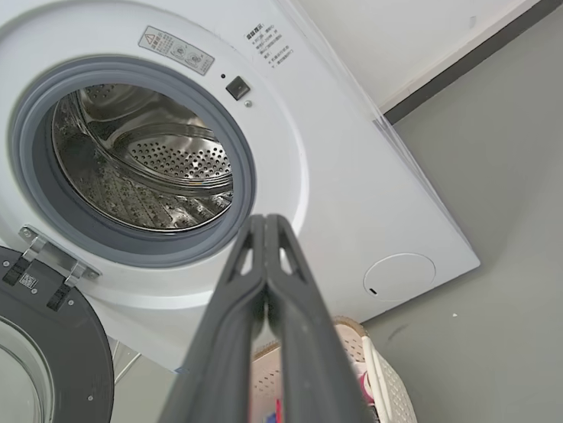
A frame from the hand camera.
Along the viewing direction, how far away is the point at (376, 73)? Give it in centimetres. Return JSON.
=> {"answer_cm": 101.6}
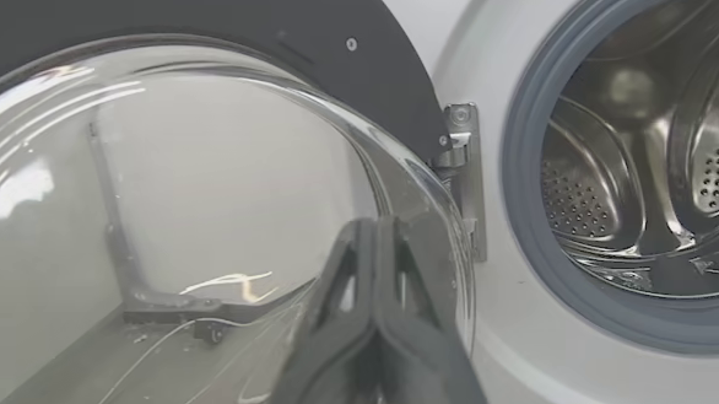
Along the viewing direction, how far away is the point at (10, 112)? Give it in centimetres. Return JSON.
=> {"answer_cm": 23.8}
